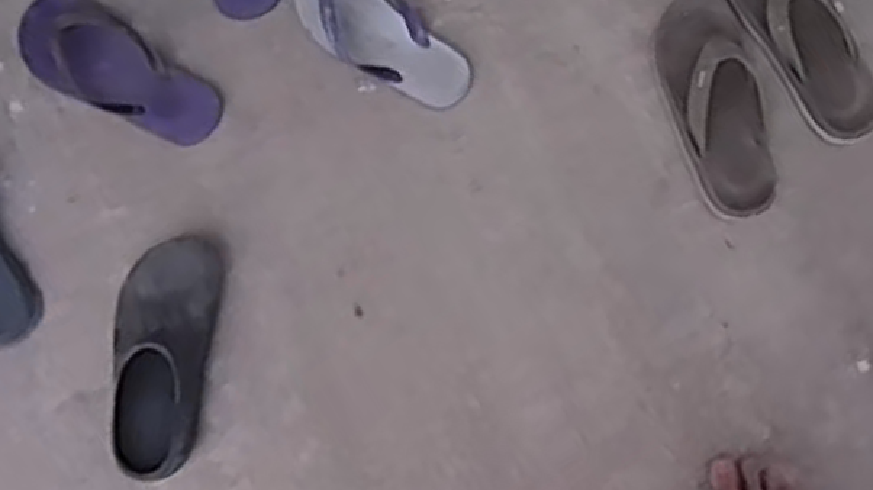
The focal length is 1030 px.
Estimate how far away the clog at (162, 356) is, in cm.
111.0
